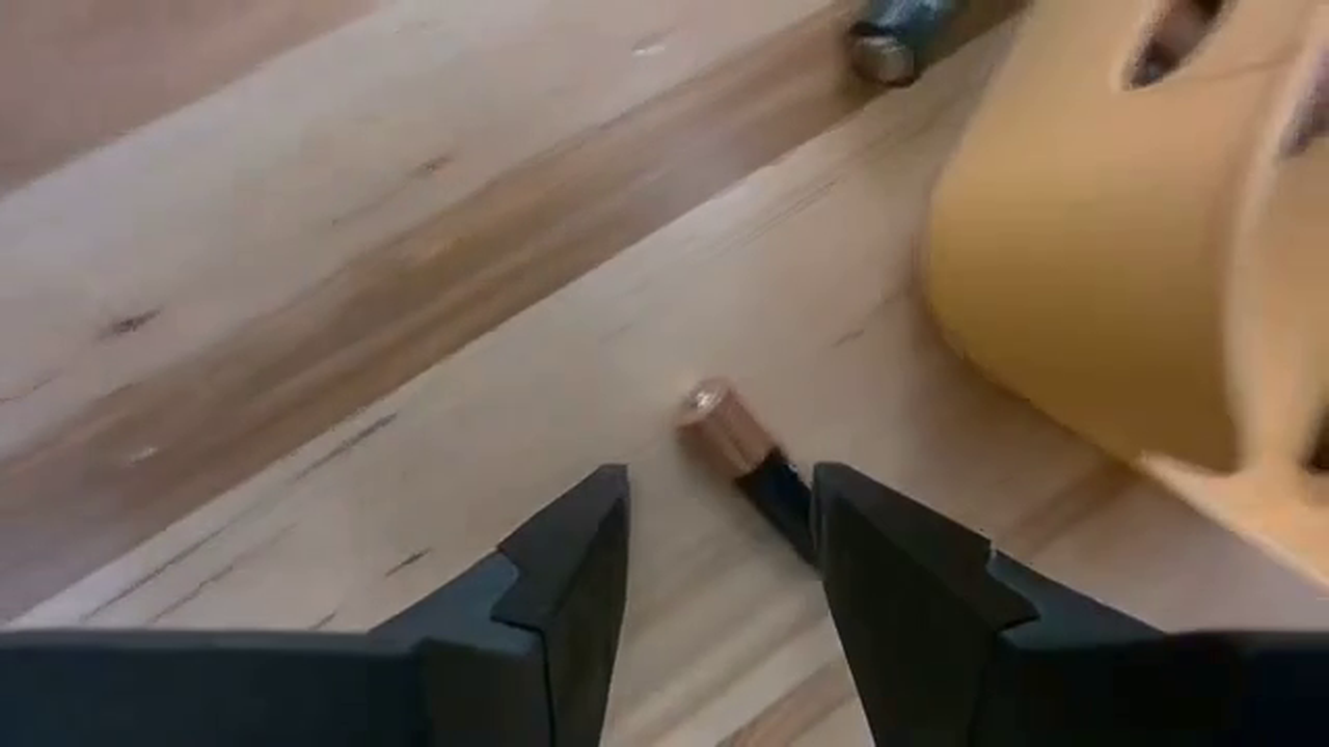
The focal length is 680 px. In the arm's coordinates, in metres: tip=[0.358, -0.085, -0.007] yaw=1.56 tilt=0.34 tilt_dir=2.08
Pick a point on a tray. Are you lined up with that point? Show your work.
Tray: at (1122, 231)
Where the gripper would land: (730, 496)
Offset right in the image ≈ 0.029 m
Offset up in the image ≈ 0.041 m
Image right, in the arm's axes = (cos(yaw), sin(yaw)) = (cos(1.56), sin(1.56)) = (0.011, 1.000)
Image up, in the arm's axes = (-sin(yaw), cos(yaw)) = (-1.000, 0.011)
Move = offset right × image right + offset up × image up = 0.029 × (0.011, 1.000) + 0.041 × (-1.000, 0.011) = (-0.041, 0.029) m
New position = tip + move = (0.358, -0.085) + (-0.041, 0.029) = (0.317, -0.056) m
Length of the move = √((-0.041)² + 0.029²) = 0.050 m
Lined up (within 0.02 m)? 0.050 ≥ 0.02, so no
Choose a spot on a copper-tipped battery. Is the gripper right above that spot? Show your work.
Copper-tipped battery: at (742, 457)
Where the gripper would land: (730, 496)
Offset right in the image ≈ 0.002 m
Offset up in the image ≈ 0.007 m
Image right, in the arm's axes = (cos(yaw), sin(yaw)) = (cos(1.56), sin(1.56)) = (0.011, 1.000)
Image up, in the arm's axes = (-sin(yaw), cos(yaw)) = (-1.000, 0.011)
Move = offset right × image right + offset up × image up = 0.002 × (0.011, 1.000) + 0.007 × (-1.000, 0.011) = (-0.007, 0.002) m
New position = tip + move = (0.358, -0.085) + (-0.007, 0.002) = (0.351, -0.083) m
Length of the move = √((-0.007)² + 0.002²) = 0.007 m
Lined up (within 0.02 m)? 0.007 < 0.02, so yes
